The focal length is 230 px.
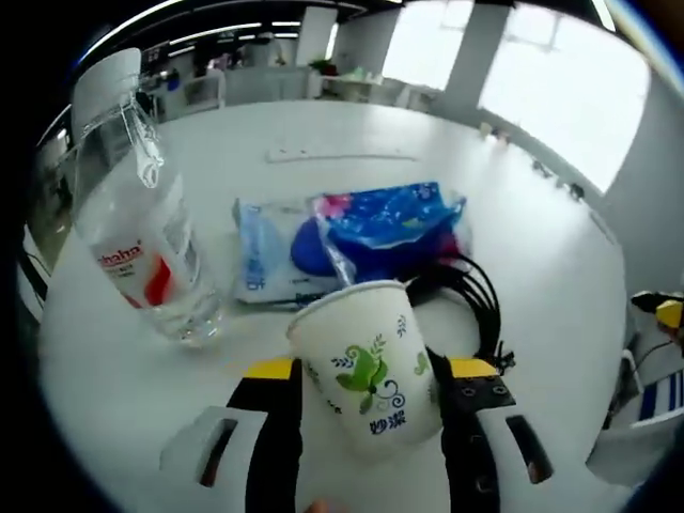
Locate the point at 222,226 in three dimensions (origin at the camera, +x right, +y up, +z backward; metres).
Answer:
(-0.152, 0.040, -0.207)

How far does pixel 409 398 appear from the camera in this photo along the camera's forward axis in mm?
87

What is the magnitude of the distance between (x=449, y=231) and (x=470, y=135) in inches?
39.54

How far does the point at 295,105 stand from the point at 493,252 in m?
0.777

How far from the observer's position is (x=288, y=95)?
6.975 feet

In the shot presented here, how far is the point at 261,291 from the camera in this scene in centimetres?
15.7

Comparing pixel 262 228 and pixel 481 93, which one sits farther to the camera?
pixel 481 93

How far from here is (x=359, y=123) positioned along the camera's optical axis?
0.544 meters

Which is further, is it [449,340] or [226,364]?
[449,340]

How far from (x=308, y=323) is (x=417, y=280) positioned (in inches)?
4.51

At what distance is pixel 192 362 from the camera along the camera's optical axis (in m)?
0.117

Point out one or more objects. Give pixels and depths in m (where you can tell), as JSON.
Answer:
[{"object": "black cable", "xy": [469, 293]}, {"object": "paper cup", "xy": [370, 369], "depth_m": 0.090}, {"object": "water bottle", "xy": [145, 242]}, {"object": "white worktop", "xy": [353, 128], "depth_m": 0.492}]

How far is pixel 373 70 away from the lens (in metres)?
3.366

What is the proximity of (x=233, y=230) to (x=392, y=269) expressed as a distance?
0.542ft

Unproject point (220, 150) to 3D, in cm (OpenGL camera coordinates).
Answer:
(-27.2, 21.4, -32.6)

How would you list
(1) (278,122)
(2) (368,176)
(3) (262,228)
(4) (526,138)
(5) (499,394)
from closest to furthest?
(5) (499,394) < (3) (262,228) < (2) (368,176) < (1) (278,122) < (4) (526,138)

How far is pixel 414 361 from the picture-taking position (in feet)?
0.312

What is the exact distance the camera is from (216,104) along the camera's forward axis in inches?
56.91
